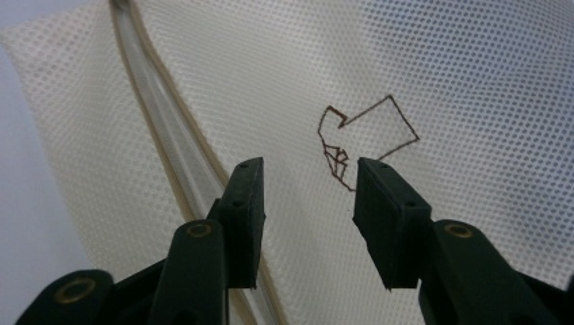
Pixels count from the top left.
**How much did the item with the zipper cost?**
The photo doesn't show its price, so I can't tell.

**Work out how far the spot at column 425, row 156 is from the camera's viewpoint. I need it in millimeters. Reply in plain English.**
Around 186 mm.

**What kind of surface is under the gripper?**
White mesh fabric

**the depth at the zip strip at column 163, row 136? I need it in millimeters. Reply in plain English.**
165 mm from the camera.

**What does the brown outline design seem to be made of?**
Stitched thread

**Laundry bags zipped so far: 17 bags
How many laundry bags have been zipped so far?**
So far, 17 bags have been zipped.

